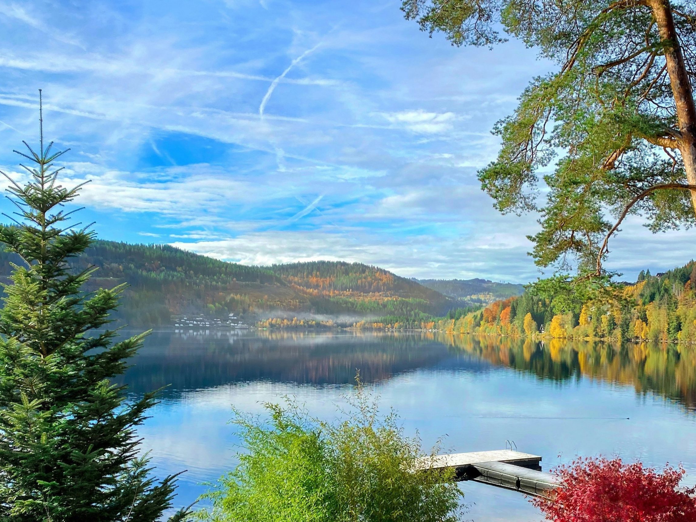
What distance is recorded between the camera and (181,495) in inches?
756

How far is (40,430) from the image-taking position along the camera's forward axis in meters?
6.49

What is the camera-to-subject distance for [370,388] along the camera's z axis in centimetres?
3873

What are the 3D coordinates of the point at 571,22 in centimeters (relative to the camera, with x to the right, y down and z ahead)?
(338, -361, 922)

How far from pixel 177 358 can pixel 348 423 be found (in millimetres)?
65126

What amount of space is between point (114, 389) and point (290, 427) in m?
2.43

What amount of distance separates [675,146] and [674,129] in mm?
228

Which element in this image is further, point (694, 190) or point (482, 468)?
point (482, 468)

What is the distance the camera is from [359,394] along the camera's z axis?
31.3ft

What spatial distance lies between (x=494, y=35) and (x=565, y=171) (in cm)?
277

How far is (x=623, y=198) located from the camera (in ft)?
29.0

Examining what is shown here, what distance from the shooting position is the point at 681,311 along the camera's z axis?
7376 cm

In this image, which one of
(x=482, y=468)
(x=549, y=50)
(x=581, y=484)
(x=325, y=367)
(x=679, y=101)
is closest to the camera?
(x=581, y=484)

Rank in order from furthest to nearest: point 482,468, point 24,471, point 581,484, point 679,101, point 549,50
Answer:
point 482,468 → point 549,50 → point 679,101 → point 24,471 → point 581,484

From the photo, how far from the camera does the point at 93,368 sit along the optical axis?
23.2ft

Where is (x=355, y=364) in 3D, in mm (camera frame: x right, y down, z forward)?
(786, 11065, 65871)

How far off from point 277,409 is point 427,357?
69413 mm

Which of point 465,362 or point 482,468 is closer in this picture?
point 482,468

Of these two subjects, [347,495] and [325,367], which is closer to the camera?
[347,495]

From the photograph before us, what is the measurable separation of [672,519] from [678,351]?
220 feet

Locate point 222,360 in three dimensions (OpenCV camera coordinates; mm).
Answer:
(-13984, 11032, 68607)

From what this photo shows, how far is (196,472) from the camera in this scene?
21171 mm

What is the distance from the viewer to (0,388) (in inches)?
266
